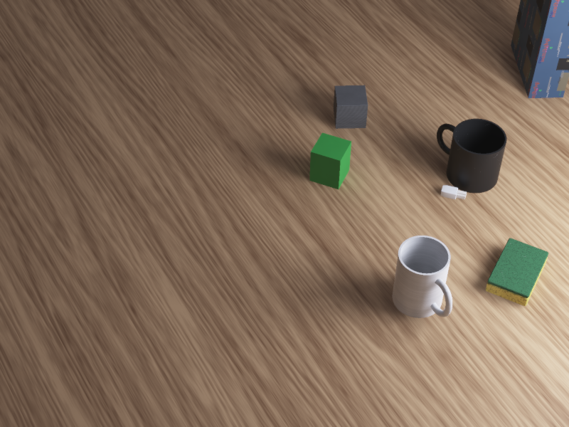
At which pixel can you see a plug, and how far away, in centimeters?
(452, 192), 169.3 centimeters

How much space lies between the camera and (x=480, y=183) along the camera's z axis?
169.4cm

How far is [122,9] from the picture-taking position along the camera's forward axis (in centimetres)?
205.2

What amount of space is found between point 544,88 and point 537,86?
1.5cm

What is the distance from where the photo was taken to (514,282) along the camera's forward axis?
1546 millimetres

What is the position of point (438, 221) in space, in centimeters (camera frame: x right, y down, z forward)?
(25.2, 1.3, 166.6)

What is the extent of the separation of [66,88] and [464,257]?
797mm

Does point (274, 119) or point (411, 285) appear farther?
point (274, 119)

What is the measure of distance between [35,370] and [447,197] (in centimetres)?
71.8

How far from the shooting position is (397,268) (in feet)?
4.91

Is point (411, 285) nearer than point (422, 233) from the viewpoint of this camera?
Yes

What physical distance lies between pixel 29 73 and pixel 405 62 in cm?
70.9

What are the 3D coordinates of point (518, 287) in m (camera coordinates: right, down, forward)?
(0.354, 0.112, 1.540)

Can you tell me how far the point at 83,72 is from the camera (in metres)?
1.92

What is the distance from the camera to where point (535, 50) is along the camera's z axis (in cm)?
181.8

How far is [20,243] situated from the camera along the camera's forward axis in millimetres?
1626

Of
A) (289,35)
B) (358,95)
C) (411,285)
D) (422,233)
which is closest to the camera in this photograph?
(411,285)

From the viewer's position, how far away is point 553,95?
187.4 centimetres
